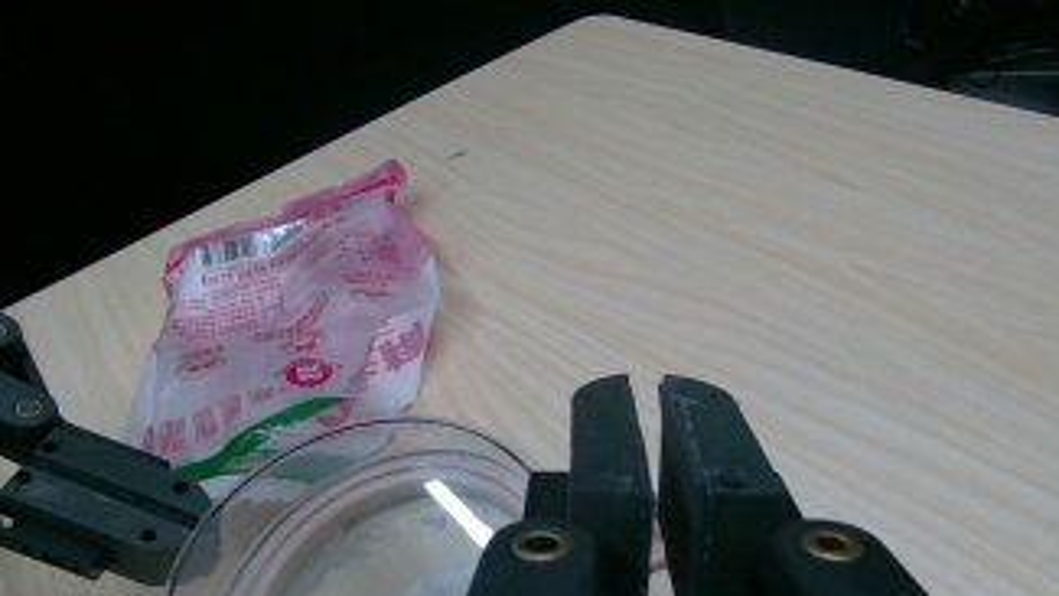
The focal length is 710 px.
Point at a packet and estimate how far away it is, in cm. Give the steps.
Pixel: (291, 346)
Opposite edges: (136, 395), (436, 276)
Apparent size = √((436 − 136)² + (395 − 276)²) = 323 px
Physical size ≈ 13.8 cm
Distance from the camera = focal length × physical size / apparent size = 710 × 13.8 / 323 = 30.3 cm
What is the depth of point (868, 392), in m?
0.277
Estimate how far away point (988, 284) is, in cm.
30.5
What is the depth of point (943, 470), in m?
0.248
